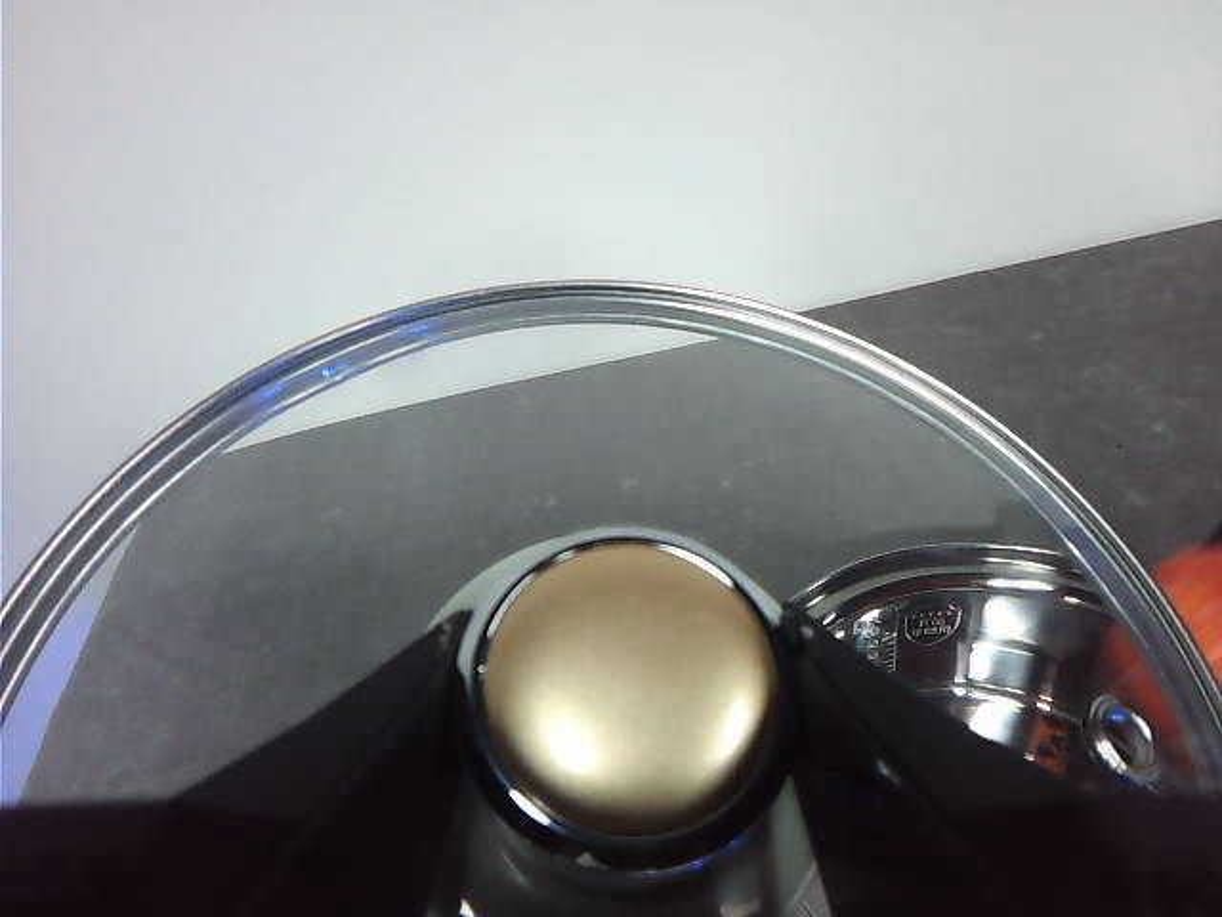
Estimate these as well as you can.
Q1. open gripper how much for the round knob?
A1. Approximately 1.4 in.

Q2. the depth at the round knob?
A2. Approximately 4.0 in.

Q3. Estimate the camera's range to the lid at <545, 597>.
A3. Approximately 4.2 in.

